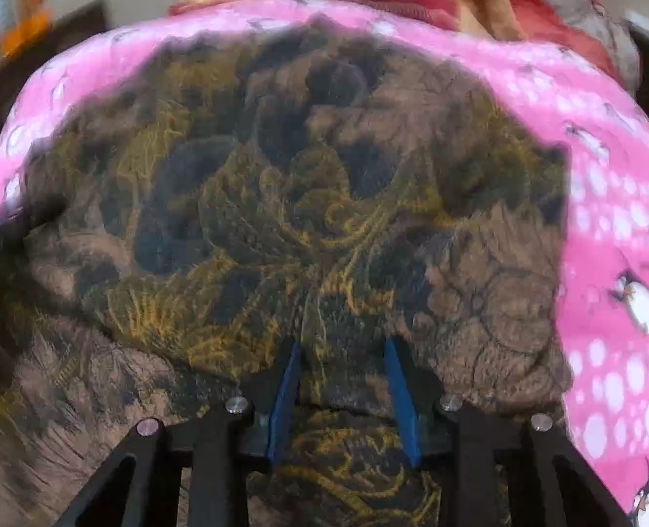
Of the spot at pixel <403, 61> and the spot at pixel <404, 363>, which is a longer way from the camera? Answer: The spot at pixel <403, 61>.
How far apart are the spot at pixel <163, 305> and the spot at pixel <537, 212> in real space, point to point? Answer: Roughly 7.1 in.
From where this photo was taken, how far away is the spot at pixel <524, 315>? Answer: Roughly 4.2 in.
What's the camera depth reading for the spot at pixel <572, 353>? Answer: Roughly 4.3 in.
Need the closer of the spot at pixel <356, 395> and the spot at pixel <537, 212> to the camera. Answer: The spot at pixel <356, 395>.
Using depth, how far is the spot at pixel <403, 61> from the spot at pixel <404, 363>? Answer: Roughly 7.0 in.
